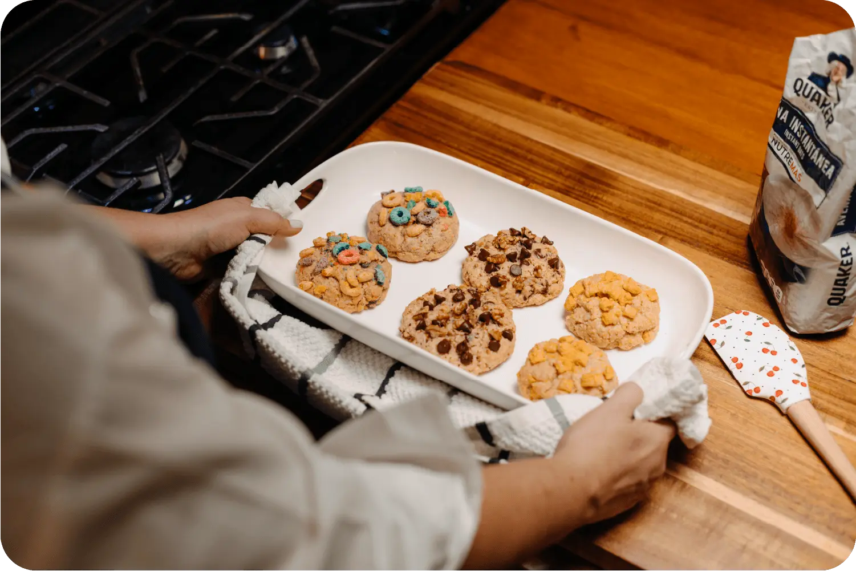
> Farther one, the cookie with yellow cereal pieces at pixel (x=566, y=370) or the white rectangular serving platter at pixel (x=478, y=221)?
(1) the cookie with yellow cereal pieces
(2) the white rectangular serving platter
2
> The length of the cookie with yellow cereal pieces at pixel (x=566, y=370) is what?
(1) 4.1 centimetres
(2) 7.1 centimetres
2
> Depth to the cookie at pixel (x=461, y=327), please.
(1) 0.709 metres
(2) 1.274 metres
1
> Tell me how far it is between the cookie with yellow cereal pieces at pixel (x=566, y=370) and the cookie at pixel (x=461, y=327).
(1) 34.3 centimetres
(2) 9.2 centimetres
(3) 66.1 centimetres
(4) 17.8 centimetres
2
